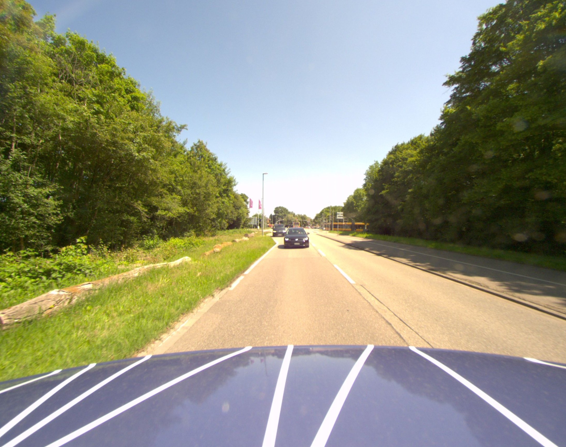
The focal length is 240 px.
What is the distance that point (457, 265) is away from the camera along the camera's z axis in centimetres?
955

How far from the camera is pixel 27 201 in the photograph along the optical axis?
31.0 ft

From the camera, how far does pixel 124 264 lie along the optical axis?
9652mm

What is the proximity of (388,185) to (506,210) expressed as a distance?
20101 millimetres

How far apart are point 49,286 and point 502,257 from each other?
1584 cm

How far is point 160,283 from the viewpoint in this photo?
6296 mm

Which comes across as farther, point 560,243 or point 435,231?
point 435,231

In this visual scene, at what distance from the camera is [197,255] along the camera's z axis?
458 inches

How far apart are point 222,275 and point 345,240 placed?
2098cm

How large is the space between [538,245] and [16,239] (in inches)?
1030

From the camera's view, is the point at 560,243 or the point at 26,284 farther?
the point at 560,243

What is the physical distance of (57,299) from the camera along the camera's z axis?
415 cm

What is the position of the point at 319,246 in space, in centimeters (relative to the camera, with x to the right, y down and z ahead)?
(278, 175, 1764)

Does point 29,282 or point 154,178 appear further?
point 154,178

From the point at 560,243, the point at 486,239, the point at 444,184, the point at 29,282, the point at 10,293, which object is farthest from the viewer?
the point at 444,184

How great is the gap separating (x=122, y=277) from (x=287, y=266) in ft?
18.0

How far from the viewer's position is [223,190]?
102 feet

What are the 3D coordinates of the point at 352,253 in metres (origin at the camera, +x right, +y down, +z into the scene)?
(4.21, 1.82, 14.02)

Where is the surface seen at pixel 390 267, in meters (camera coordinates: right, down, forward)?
(4.46, 1.82, 9.62)

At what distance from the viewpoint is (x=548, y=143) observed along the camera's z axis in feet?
52.5

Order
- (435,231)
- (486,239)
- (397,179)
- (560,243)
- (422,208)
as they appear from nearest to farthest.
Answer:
(560,243), (486,239), (435,231), (422,208), (397,179)

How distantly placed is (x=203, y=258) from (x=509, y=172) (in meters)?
14.8

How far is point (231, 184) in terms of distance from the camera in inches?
1249
